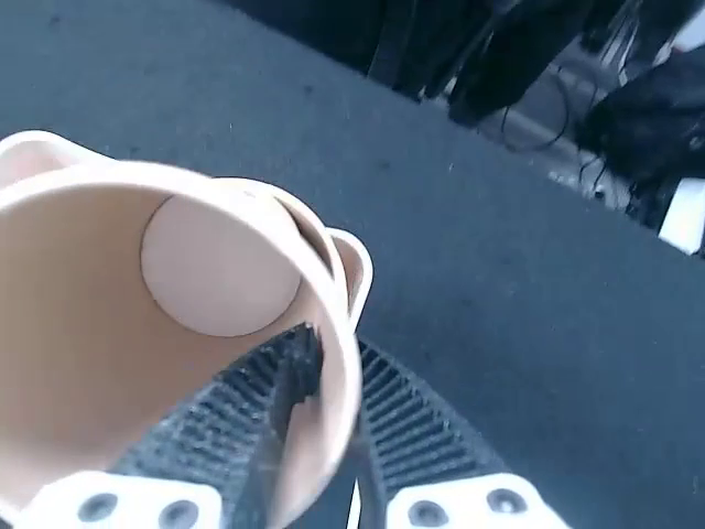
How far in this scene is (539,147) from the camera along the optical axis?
1198 millimetres

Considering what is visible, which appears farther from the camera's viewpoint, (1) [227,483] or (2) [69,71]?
(2) [69,71]

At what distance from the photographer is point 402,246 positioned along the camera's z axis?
34.6 cm

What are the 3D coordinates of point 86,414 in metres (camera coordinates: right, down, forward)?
(-0.073, 0.044, 0.141)

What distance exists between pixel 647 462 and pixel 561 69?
1204mm

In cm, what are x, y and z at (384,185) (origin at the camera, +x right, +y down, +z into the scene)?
(2.8, -5.2, 36.2)

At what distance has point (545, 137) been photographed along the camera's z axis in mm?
1210

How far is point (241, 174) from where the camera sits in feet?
1.166

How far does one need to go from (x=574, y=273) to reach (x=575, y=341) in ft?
0.156

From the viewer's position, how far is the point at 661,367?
330 millimetres

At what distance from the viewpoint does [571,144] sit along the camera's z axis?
47.59 inches

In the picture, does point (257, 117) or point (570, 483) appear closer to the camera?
point (570, 483)

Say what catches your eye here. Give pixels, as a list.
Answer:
- paper cup [220,265]

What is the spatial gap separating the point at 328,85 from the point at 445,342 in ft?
0.703

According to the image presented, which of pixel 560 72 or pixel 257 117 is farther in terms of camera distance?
pixel 560 72

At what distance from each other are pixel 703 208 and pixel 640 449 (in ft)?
3.099

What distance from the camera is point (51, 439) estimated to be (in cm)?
12.9

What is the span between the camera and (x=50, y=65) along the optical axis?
0.374 metres
